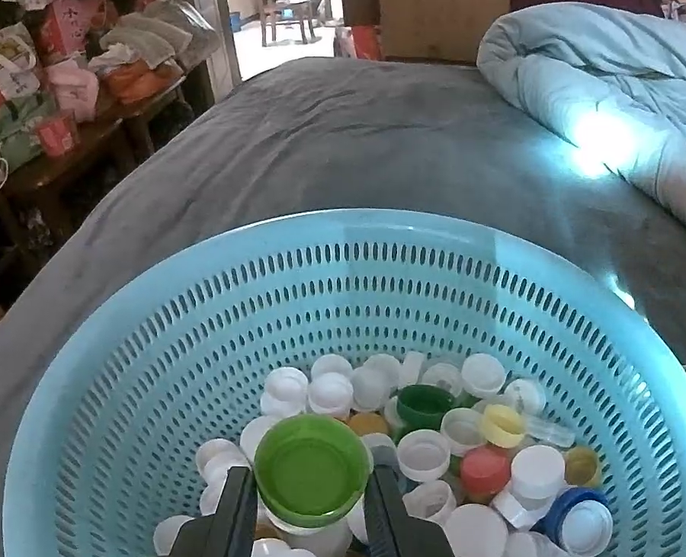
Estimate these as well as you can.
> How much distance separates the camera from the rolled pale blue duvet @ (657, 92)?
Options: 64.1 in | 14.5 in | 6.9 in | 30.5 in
30.5 in
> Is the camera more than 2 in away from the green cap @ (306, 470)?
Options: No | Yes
Yes
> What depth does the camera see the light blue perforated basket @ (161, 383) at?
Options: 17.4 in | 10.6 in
10.6 in
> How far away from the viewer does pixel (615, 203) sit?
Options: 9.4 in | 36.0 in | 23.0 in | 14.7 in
23.0 in
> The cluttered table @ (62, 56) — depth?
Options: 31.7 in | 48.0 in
48.0 in
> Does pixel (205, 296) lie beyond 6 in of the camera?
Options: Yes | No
Yes
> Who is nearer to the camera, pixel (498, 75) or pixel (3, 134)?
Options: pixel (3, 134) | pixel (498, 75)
pixel (498, 75)
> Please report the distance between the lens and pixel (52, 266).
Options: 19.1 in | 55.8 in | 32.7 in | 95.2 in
19.1 in
